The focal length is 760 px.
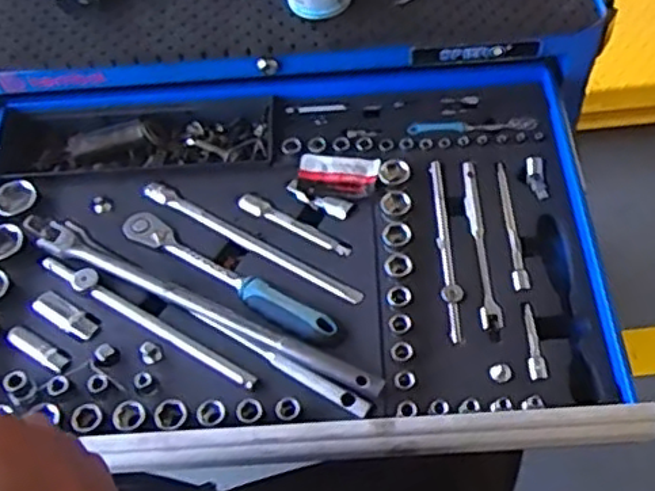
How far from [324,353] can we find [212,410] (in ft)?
0.346

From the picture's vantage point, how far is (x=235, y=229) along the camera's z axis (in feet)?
2.445

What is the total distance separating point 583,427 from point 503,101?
372mm

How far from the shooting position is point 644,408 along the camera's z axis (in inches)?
22.45

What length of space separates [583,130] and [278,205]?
3.966ft

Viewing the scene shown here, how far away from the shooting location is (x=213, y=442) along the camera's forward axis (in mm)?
593

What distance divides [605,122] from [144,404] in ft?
4.702

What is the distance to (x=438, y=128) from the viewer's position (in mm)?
786

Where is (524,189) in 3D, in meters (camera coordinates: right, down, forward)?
(0.194, -0.055, 0.742)

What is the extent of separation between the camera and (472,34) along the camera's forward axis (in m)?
0.753

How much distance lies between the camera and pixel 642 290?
1593 millimetres

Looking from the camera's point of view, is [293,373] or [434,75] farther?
[434,75]

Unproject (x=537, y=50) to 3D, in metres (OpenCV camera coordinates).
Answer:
(0.212, -0.196, 0.762)

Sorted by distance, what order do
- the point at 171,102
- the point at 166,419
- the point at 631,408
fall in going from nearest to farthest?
the point at 631,408, the point at 166,419, the point at 171,102

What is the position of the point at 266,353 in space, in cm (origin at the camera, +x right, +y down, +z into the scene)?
(-5.3, 9.4, 66.2)

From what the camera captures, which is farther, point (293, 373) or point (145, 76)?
point (145, 76)

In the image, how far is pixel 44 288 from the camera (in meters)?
0.718

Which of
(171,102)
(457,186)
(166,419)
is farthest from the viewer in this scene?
(171,102)

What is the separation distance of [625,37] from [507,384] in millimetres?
1398

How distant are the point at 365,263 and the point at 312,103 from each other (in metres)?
0.208

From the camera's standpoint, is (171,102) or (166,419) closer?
(166,419)

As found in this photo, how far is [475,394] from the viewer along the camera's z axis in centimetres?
62.3

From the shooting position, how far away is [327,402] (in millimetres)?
631
